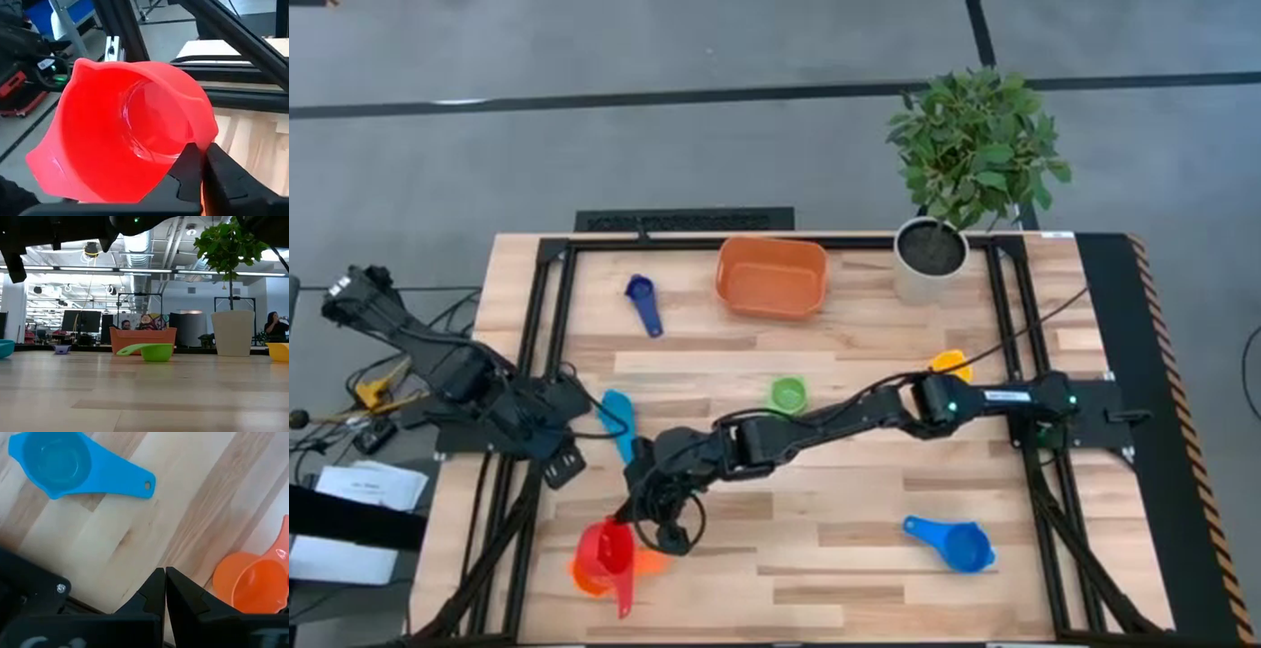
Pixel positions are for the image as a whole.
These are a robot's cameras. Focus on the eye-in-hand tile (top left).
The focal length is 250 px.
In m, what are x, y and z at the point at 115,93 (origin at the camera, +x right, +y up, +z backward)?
(-0.016, 0.008, -0.139)

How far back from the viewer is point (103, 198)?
12.2cm

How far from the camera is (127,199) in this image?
0.402ft

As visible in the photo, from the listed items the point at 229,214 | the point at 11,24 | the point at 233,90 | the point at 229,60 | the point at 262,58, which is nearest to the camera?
the point at 229,214

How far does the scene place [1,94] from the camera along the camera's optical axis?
6.459ft

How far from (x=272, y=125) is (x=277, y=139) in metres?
0.02

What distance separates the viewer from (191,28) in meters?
2.09

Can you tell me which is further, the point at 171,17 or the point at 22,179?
the point at 171,17

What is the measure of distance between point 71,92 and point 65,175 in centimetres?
4.4

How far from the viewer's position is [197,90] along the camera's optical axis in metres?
0.11

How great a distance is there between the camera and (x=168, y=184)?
0.07 m

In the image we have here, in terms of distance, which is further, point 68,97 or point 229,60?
point 229,60

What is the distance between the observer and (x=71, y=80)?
12.8 cm

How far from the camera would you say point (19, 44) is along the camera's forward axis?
41.8cm

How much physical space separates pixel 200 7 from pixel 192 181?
0.681ft

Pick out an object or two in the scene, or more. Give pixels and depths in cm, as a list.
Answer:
- red cup [126, 129]: 14.5 cm

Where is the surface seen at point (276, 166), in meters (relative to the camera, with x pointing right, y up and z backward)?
(0.128, -0.057, -0.221)

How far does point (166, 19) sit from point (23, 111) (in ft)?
4.94
